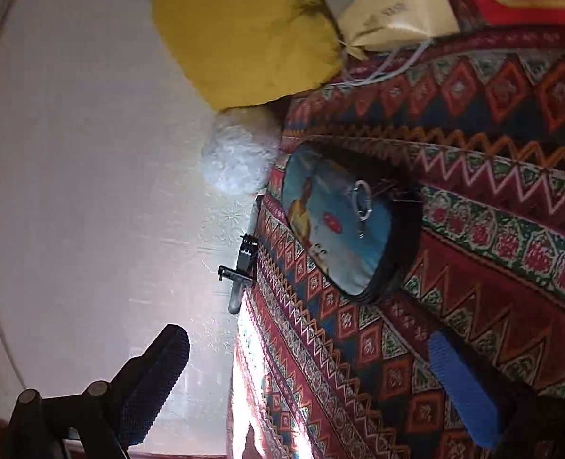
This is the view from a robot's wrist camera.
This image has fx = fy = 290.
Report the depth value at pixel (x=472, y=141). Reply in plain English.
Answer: I'd estimate 5.6 in.
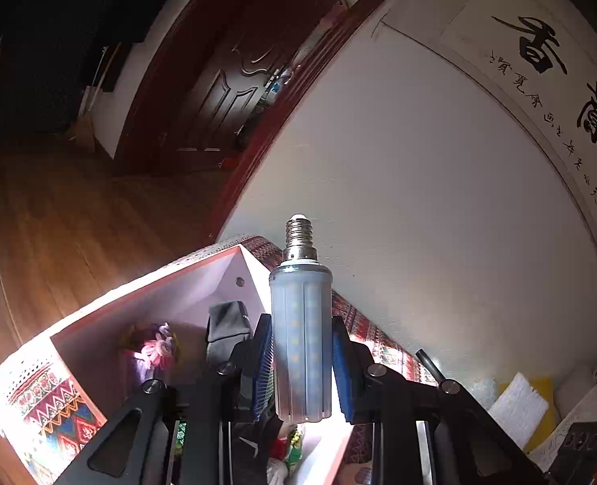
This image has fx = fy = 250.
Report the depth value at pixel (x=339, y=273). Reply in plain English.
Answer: I'd estimate 32.2 in.
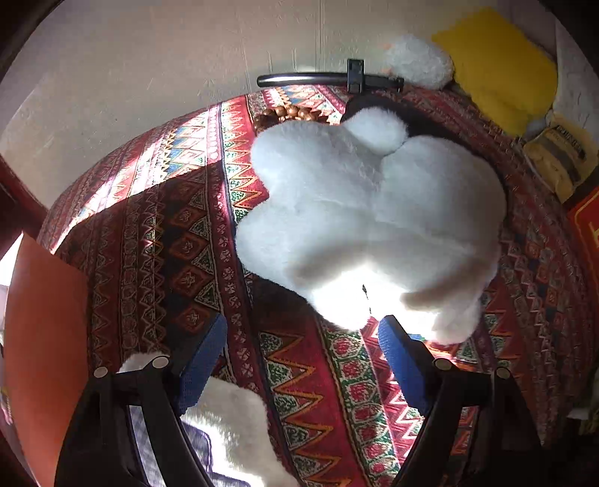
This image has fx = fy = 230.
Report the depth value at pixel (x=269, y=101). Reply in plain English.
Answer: I'd estimate 13.9 in.
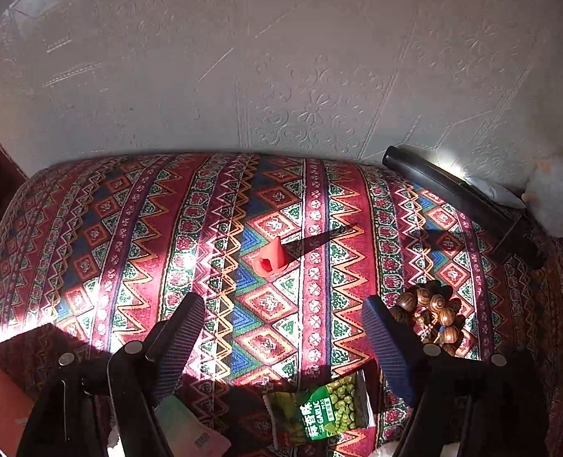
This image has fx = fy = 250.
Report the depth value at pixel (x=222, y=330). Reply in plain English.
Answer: I'd estimate 8.2 in.
